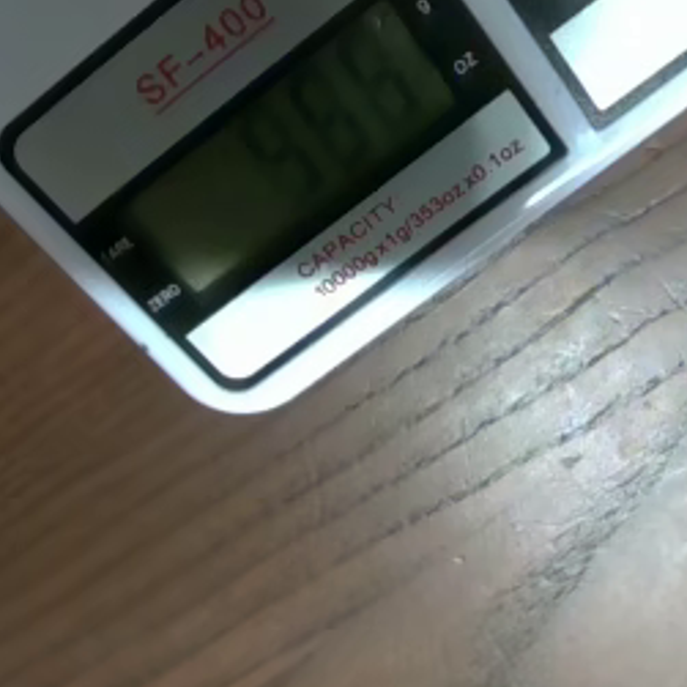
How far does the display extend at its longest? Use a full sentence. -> The physical length of the display comes to roughly 5.2 centimeters.
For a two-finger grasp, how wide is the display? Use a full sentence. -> The real-world width of the display is close to 2.2 centimeters.
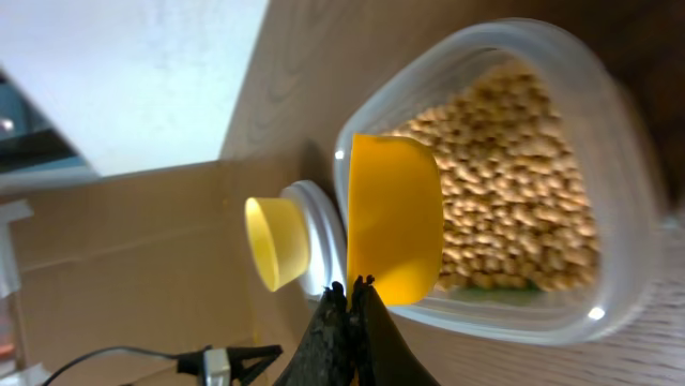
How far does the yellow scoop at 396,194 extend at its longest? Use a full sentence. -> The physical length of the yellow scoop at 396,194 comes to roughly 5.5 centimeters.
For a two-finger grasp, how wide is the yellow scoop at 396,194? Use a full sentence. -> The real-world width of the yellow scoop at 396,194 is close to 3.0 centimeters.
